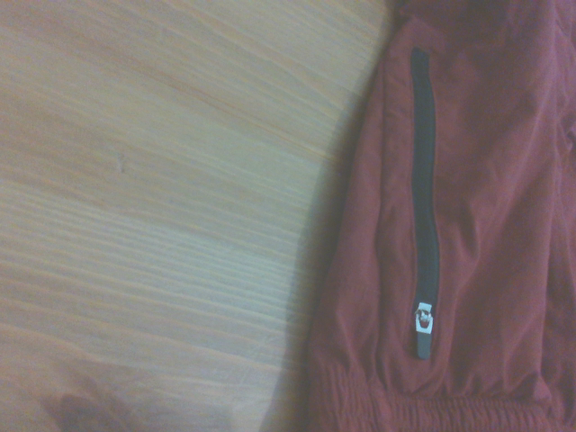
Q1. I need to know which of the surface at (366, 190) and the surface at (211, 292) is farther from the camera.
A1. The surface at (366, 190).

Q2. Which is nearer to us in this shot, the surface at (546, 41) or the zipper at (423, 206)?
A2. The zipper at (423, 206).

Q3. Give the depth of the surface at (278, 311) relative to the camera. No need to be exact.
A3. Around 0.20 m.

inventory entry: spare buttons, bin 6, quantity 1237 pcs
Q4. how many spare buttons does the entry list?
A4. it lists 1237 pcs of spare buttons.

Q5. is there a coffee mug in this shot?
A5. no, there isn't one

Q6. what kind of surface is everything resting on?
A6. it's on a light wooden surface with visible grain.

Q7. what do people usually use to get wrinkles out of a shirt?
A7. an iron or a steamer

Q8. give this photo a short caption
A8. dark red garment with a zipped pocket

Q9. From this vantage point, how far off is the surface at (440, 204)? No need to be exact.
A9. Around 0.24 m.

